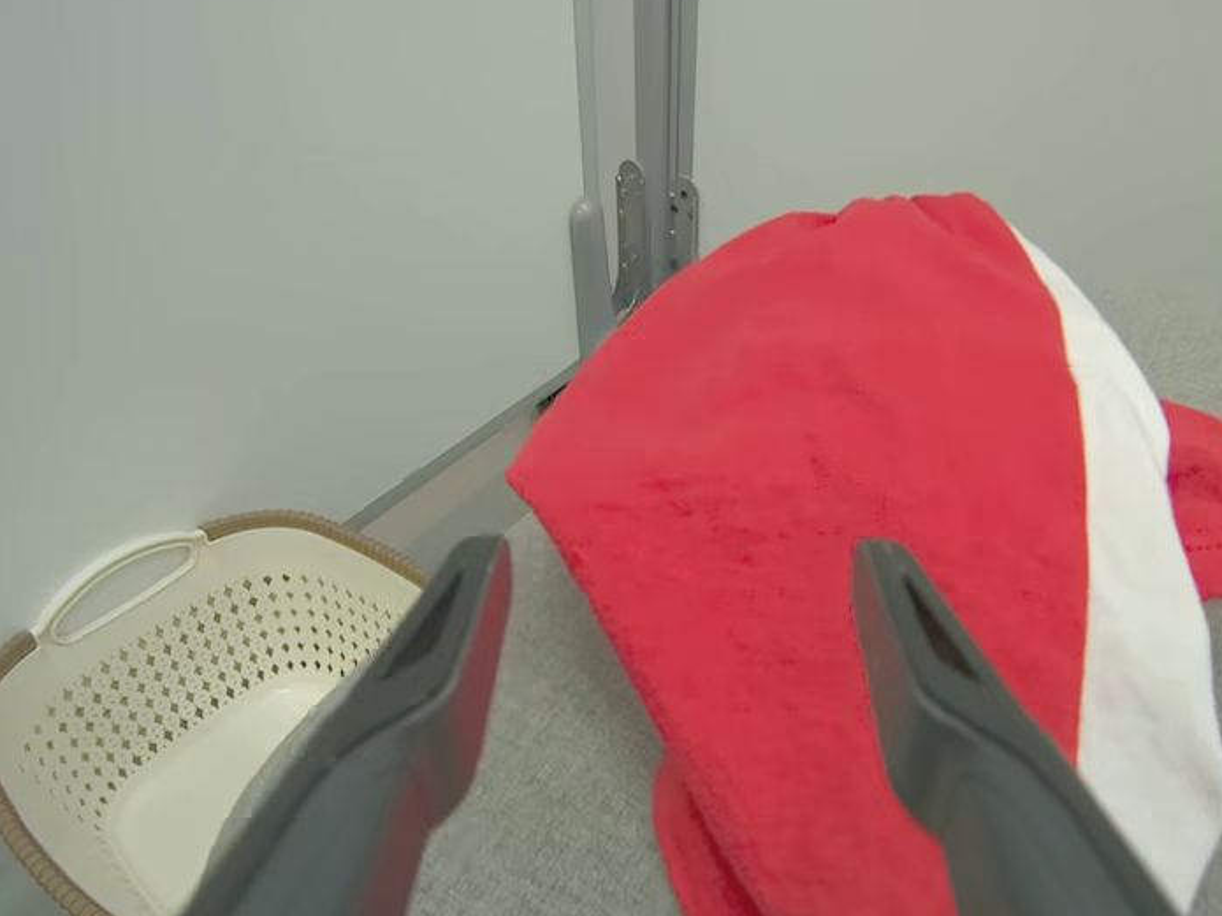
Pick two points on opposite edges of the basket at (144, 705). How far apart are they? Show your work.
Real size ~ 26.2 cm
Edges: (23, 865), (291, 512)
Apparent size = sqrt((291 - 23)**2 + (865 - 512)**2) = 443 px
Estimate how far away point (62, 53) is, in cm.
41.5
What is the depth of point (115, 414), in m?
0.509
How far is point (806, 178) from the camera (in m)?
0.818
